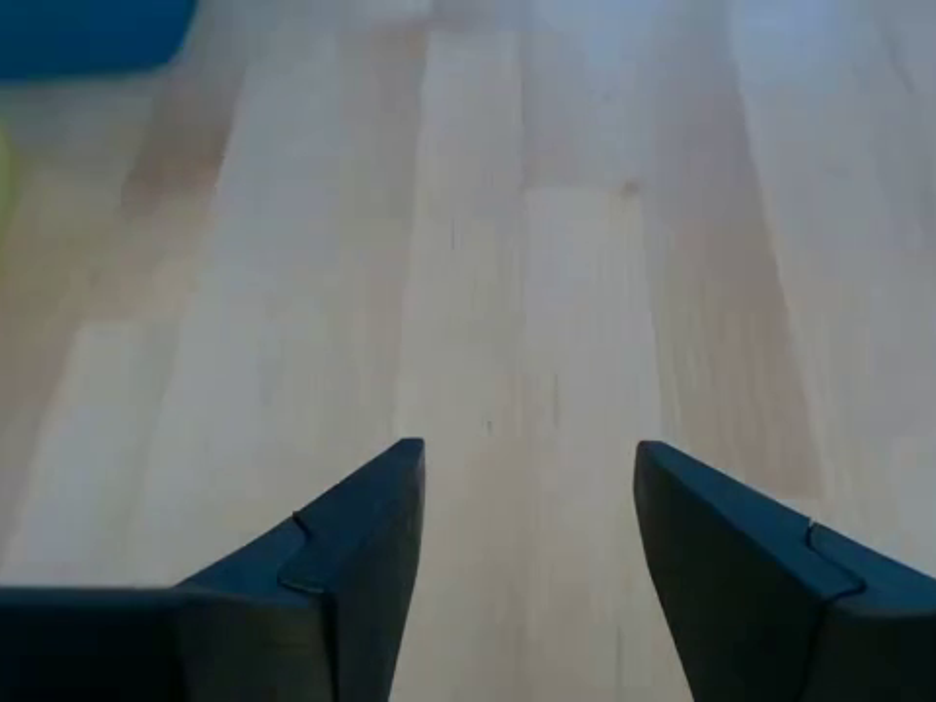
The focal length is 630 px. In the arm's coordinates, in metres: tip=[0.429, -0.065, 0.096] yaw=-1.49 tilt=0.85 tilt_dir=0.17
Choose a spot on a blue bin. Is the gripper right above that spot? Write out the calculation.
Blue bin: at (10, 39)
Where the gripper would land: (538, 572)
Gap right in the image ≈ -0.249 m
Gap up in the image ≈ 0.255 m
Image right, in the arm's axes = (cos(yaw), sin(yaw)) = (cos(-1.49), sin(-1.49)) = (0.081, -0.997)
Image up, in the arm's axes = (-sin(yaw), cos(yaw)) = (0.997, 0.081)
Move = gap right * image right + gap up * image up = -0.249 * (0.081, -0.997) + 0.255 * (0.997, 0.081) = (0.234, 0.269) m
New position = tip + move = (0.429, -0.065) + (0.234, 0.269) = (0.663, 0.204) m
Length of the move = sqrt(0.234^2 + 0.269^2) = 0.357 m
Lined up (within 0.02 m)? 0.357 >= 0.02, so no
